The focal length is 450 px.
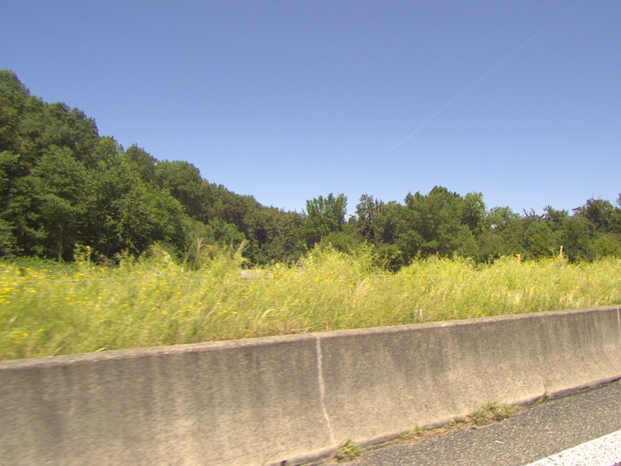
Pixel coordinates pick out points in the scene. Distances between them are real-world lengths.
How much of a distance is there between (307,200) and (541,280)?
2468 inches

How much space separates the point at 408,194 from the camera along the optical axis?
57034mm

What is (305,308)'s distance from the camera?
394 cm

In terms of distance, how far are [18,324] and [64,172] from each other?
47.8 m

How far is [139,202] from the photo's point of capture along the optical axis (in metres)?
47.4

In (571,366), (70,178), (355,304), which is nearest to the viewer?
(355,304)

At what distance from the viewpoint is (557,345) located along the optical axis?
4867mm

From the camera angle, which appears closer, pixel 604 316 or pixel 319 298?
pixel 319 298

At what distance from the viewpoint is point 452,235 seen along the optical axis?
179 feet

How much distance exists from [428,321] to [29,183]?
48.4 metres

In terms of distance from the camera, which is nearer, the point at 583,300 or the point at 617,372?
the point at 617,372

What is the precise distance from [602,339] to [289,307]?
401 centimetres

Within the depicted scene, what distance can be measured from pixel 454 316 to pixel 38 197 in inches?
1994

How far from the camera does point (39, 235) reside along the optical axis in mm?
43881

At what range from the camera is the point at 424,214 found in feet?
179

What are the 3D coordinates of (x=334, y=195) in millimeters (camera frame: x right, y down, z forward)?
(3661, -5290, 65534)

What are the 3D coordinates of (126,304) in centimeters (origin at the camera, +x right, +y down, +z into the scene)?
(-143, 54, 349)

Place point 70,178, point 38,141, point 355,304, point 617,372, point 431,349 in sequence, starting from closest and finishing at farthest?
1. point 431,349
2. point 355,304
3. point 617,372
4. point 70,178
5. point 38,141

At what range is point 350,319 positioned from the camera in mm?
3808

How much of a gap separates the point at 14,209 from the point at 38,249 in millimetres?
6155

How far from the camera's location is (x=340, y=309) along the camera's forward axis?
13.7ft

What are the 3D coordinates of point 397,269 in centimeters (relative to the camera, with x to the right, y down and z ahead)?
(132, 53, 666)
